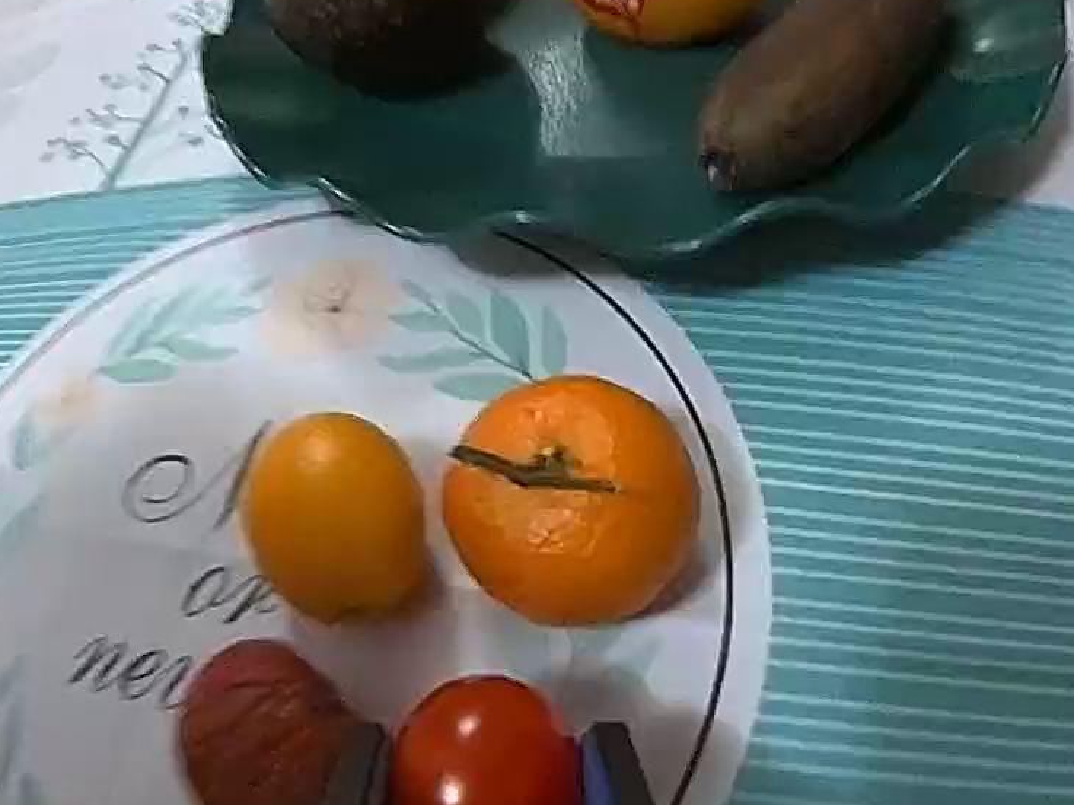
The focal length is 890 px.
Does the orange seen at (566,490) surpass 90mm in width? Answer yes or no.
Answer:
No
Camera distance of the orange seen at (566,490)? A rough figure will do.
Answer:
About 125mm
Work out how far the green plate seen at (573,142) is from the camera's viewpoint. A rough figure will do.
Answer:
About 200mm
